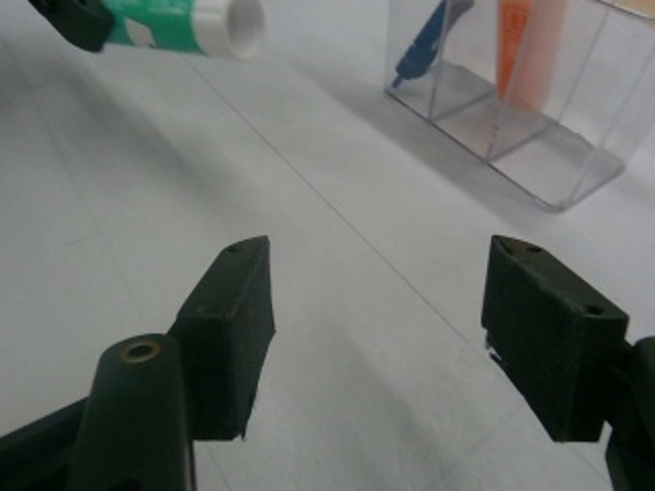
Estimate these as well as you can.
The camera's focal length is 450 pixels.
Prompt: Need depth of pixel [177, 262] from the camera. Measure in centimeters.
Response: I'd estimate 18.8 centimeters.

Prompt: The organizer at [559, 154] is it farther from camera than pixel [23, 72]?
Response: Nope

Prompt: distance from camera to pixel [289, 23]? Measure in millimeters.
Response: 323 millimeters or so.

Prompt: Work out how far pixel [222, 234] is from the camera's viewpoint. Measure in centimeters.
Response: Depth: 19.7 centimeters.

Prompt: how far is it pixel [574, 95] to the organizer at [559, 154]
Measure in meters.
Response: They're about 0.032 meters apart.

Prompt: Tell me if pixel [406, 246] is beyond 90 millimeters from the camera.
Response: Yep

